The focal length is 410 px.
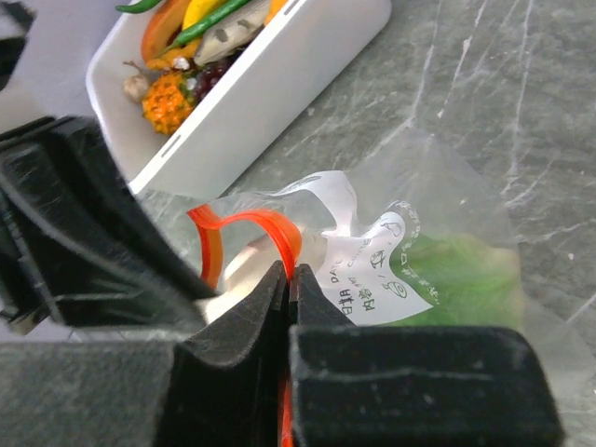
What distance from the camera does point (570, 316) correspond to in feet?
1.079

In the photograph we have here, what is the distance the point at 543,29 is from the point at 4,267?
0.485 metres

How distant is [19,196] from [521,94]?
42.1 centimetres

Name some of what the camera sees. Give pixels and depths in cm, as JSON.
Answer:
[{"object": "white bin", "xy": [277, 74], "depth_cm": 45.5}]

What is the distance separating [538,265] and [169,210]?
0.542 m

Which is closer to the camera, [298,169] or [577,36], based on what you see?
[577,36]

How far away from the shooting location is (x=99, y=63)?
0.644 m

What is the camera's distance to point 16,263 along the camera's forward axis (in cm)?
20.0

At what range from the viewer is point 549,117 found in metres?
0.372

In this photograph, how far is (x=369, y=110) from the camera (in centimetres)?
49.3

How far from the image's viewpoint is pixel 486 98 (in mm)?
411

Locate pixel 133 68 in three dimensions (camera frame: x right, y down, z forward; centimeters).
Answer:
(-27.2, -25.6, 66.9)

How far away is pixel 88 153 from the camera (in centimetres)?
19.9

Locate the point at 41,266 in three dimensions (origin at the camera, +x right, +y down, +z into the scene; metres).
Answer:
(-0.123, 0.021, 0.195)

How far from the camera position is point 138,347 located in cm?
3.5

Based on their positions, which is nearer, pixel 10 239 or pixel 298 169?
pixel 10 239

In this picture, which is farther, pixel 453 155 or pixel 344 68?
pixel 344 68

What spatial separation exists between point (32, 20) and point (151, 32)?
0.523m
